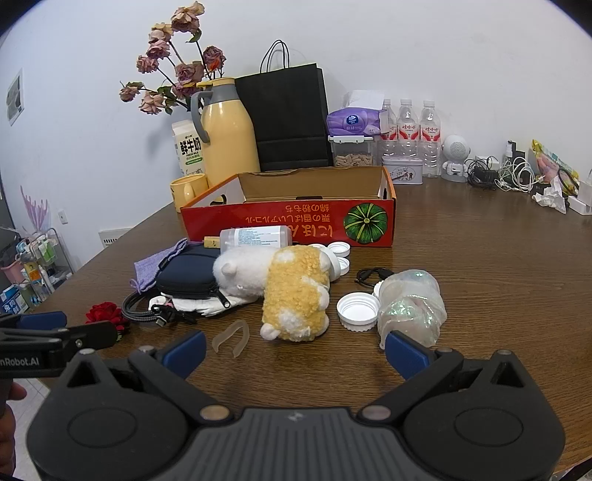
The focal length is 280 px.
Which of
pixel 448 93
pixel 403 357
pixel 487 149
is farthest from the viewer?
pixel 487 149

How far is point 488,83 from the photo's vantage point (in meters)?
0.522

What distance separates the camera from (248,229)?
1.080 feet

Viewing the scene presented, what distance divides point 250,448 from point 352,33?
0.886 m

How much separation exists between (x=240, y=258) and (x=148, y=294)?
163 mm

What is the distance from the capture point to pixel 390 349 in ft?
0.413

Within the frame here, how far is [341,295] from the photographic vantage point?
29.4 cm

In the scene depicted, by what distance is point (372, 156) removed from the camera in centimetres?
63.5

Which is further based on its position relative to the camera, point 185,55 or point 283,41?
point 185,55

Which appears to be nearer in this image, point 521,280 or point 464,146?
point 521,280

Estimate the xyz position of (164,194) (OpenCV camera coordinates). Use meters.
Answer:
(-0.536, -0.291, 0.993)

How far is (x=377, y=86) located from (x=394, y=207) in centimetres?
53.7

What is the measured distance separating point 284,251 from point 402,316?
130 millimetres

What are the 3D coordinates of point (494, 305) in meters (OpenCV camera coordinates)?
(0.214, 0.042, 0.239)

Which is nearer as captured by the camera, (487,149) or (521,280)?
(521,280)

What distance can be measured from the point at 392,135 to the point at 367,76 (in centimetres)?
19.6

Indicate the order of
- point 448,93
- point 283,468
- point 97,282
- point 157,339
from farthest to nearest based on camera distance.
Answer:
point 448,93
point 97,282
point 157,339
point 283,468

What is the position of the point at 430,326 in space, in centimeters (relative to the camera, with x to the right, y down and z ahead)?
(10.2, 4.5, 18.9)

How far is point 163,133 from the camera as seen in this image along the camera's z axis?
85.5cm

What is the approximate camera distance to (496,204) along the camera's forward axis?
19.33 inches

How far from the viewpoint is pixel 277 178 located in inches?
22.89

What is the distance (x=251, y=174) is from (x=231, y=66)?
45.0 centimetres

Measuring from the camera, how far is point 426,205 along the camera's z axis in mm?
503
